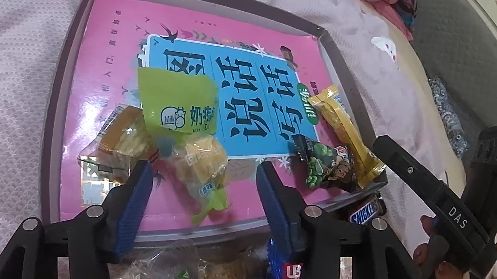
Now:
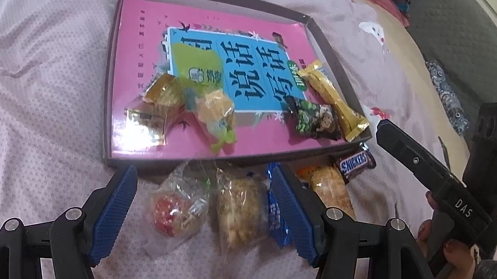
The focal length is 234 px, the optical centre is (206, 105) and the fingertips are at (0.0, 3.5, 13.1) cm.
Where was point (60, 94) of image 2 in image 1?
out of view
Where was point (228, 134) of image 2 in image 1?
[217, 198]
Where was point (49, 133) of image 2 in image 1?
out of view
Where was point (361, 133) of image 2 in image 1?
[376, 177]
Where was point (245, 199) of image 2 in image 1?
out of view
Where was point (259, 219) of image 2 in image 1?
out of view
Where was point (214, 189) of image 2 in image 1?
out of view
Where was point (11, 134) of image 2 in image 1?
out of view
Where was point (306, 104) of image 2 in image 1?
[320, 149]
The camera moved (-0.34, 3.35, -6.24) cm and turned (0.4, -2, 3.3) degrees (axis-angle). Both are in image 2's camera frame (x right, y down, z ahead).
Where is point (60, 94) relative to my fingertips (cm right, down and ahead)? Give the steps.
In image 1: out of view, so can't triangulate
Estimated depth ≈ 17.4 cm
Right of the camera ≈ -12.7 cm
Down from the camera ≈ -0.9 cm
Offset = (right, down, depth) − fingertips = (-12.7, -0.9, 17.4) − (0.0, 3.5, 13.1) = (-12.7, -4.4, 4.3) cm
Between the fingers? no
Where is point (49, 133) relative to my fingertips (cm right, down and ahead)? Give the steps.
In image 1: out of view, so can't triangulate
Estimated depth ≈ 15.4 cm
Right of the camera ≈ -12.4 cm
Down from the camera ≈ 2.2 cm
Offset = (right, down, depth) − fingertips = (-12.4, 2.2, 15.4) − (0.0, 3.5, 13.1) = (-12.4, -1.3, 2.3) cm
Between the fingers? no
